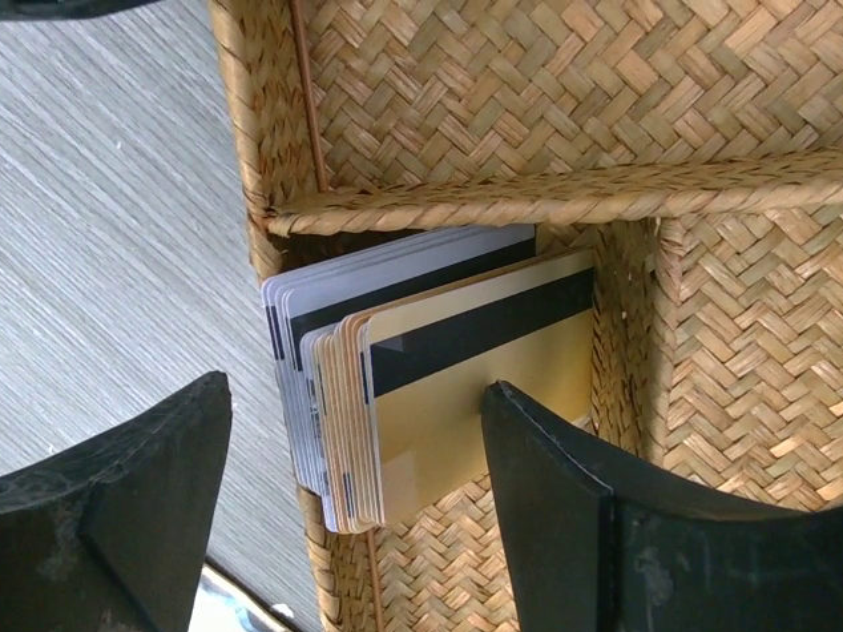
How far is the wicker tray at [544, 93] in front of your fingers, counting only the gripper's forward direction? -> Approx. 7.0 cm.
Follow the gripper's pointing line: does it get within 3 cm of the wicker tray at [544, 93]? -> No.
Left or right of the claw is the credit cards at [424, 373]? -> Right.
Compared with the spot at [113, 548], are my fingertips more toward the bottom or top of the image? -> Top.
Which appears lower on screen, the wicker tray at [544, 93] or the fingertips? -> The fingertips.
